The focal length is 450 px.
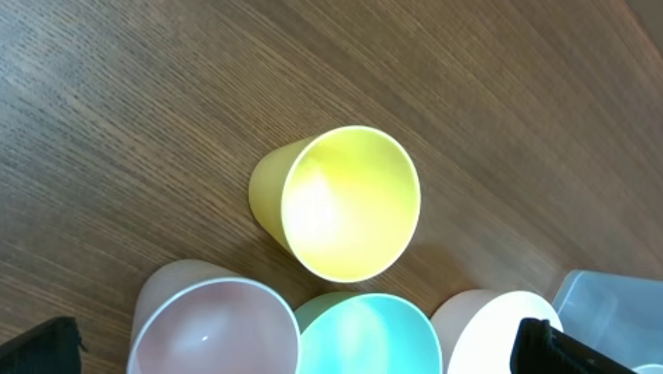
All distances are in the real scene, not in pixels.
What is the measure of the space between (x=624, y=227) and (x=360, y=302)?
0.307 m

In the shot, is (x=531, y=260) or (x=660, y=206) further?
(x=660, y=206)

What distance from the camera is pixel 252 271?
0.934 feet

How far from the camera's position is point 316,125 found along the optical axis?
298 millimetres

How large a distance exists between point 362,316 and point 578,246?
23.8 cm

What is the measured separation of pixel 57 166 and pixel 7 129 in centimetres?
2.9

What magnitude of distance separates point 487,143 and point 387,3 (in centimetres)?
13.8

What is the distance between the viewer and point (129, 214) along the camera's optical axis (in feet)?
0.813

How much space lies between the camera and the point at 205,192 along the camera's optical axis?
26.7cm

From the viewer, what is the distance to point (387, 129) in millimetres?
325

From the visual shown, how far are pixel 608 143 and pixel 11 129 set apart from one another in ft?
1.572

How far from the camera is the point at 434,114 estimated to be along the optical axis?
343 mm

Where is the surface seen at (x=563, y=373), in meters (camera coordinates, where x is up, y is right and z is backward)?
(-0.032, 0.040, -0.081)

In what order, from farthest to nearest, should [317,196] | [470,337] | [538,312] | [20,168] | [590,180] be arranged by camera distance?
[590,180] > [538,312] > [470,337] > [317,196] > [20,168]

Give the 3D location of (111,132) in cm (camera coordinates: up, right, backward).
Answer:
(3.0, -12.1, -24.0)

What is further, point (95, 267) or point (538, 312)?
point (538, 312)

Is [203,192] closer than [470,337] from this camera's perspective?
Yes

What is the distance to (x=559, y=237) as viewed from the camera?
1.377 feet

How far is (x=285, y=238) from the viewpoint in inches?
8.04

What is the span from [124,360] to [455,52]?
309 mm

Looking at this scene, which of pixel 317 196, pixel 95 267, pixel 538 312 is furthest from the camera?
pixel 538 312

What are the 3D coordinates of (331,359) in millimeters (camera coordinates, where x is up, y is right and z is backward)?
(-119, -1, -315)

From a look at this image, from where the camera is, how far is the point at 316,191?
29.3 cm
